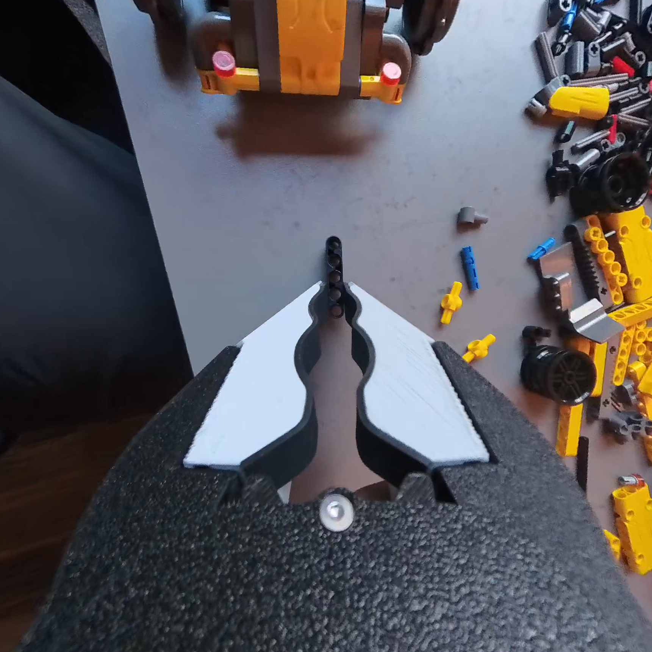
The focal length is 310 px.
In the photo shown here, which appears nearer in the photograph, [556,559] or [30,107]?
[556,559]

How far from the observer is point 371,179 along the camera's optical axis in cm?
15.3

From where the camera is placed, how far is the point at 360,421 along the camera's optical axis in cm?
7.6

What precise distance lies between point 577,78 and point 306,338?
0.703ft

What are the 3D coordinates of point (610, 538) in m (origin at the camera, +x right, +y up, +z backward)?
(0.180, -0.134, -0.187)

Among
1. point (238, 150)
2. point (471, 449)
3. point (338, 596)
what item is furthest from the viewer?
point (238, 150)

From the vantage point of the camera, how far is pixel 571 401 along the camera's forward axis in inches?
6.30

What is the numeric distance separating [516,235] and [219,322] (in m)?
0.168

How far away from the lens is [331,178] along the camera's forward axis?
0.493ft

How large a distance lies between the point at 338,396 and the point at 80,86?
0.328 meters

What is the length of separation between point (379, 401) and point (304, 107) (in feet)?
0.473

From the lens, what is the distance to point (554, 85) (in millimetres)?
155

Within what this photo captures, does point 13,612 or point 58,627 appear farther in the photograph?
point 13,612

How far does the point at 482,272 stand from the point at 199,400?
15.6cm

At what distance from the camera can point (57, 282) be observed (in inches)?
7.11

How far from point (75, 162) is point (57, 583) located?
226 millimetres

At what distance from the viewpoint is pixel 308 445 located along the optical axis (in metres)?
0.073

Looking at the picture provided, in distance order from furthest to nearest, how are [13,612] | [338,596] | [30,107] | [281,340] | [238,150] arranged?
[13,612] → [30,107] → [238,150] → [281,340] → [338,596]

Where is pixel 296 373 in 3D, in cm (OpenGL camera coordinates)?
(-0.8, -1.3, -8.6)

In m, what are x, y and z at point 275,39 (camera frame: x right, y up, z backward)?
(-0.018, 0.106, -0.111)

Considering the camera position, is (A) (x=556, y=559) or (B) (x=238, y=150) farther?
(B) (x=238, y=150)

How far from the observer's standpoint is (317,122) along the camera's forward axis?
14.7cm

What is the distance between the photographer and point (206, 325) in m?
0.148
